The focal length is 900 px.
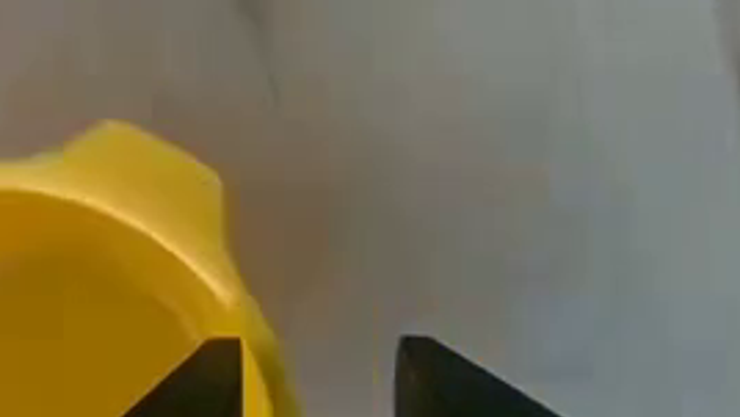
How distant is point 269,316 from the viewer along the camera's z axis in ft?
0.467

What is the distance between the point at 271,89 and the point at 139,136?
0.073 feet

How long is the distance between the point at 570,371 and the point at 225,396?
0.079 m

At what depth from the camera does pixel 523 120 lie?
147mm

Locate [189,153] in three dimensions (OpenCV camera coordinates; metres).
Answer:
(-0.029, -0.009, 0.139)

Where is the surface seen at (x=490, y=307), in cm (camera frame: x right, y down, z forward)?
(1.9, 1.6, 14.8)

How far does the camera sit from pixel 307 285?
14.3cm

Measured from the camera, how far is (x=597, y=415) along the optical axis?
15.1 centimetres

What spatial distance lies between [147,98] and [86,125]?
1.1cm

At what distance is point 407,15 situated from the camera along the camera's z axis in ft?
0.472

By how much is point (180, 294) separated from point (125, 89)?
3.3 cm

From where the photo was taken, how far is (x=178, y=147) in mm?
139

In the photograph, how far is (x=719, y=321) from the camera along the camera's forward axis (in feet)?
0.504

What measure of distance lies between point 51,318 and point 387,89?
0.064m

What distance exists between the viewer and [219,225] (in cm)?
13.9

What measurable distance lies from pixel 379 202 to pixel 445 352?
46 mm

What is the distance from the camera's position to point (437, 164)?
0.478ft

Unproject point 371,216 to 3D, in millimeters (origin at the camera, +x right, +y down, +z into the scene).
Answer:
(0, 1, 144)
